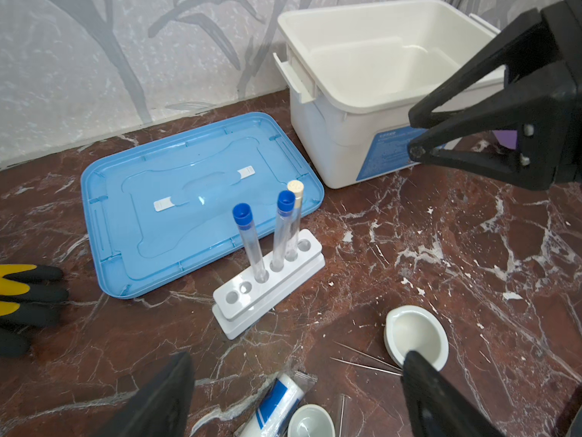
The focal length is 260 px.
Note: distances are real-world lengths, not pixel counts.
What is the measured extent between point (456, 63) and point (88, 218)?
65.3 cm

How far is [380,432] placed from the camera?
0.272 metres

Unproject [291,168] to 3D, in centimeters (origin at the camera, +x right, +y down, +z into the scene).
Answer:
(0.1, -8.2, 45.7)

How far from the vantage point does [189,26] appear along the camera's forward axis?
462 mm

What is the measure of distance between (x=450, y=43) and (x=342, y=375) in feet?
1.795

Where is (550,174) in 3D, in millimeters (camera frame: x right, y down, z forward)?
(145, -23, 138)

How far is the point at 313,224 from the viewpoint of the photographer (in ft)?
1.335

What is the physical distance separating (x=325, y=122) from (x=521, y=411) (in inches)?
15.88

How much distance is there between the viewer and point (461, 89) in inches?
6.51

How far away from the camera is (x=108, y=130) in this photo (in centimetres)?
51.4

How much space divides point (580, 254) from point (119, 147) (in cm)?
80.0

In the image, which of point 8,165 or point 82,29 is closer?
point 82,29

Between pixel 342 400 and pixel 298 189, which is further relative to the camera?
pixel 342 400

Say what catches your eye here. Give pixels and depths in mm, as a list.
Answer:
- bottle (278, 405): 256 mm
- rack (247, 309): 293 mm

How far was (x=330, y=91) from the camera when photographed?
294 mm

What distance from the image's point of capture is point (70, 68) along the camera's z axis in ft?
1.391

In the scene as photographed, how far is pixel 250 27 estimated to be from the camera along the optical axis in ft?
1.671

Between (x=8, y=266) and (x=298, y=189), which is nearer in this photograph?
(x=298, y=189)
